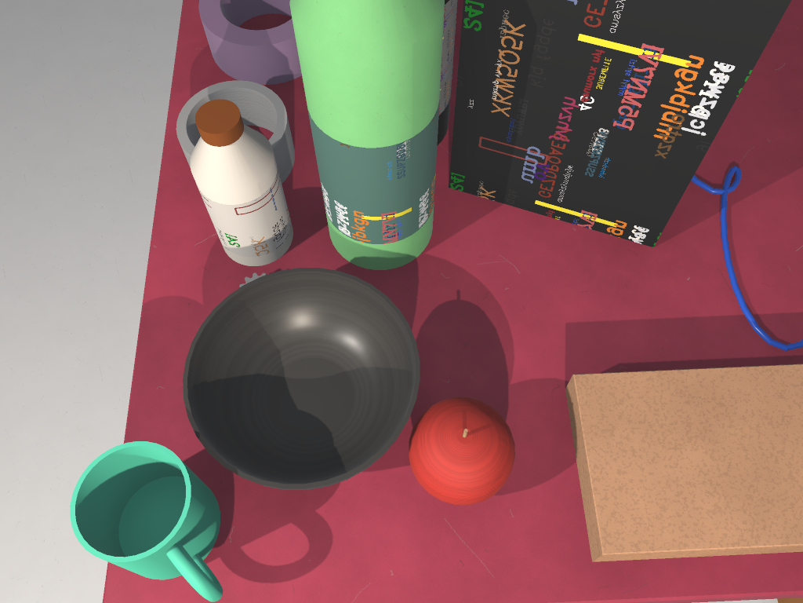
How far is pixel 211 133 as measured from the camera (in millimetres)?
486

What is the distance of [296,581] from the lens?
0.50 meters

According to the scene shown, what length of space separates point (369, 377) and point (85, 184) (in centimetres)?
135.8

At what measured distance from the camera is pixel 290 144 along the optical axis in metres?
0.64

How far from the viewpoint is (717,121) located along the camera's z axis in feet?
1.57

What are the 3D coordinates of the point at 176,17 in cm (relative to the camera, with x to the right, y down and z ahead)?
(-58.4, -73.7, 192.2)

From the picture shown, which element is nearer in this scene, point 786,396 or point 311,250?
point 786,396

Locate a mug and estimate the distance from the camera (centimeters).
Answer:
(145, 512), 51.4 centimeters

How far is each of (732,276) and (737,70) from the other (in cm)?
20.6

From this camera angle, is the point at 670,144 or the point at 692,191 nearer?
the point at 670,144

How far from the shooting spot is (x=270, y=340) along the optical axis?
22.19 inches

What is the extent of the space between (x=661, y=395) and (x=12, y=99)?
5.886 feet

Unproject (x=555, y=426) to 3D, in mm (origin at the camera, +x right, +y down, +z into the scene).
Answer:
(113, 92, 544)

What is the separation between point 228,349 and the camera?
0.55 m

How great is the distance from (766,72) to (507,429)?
461 mm

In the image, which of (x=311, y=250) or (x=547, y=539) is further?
(x=311, y=250)

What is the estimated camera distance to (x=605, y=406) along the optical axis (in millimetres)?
517

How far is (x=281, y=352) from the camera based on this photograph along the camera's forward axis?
56.6 cm
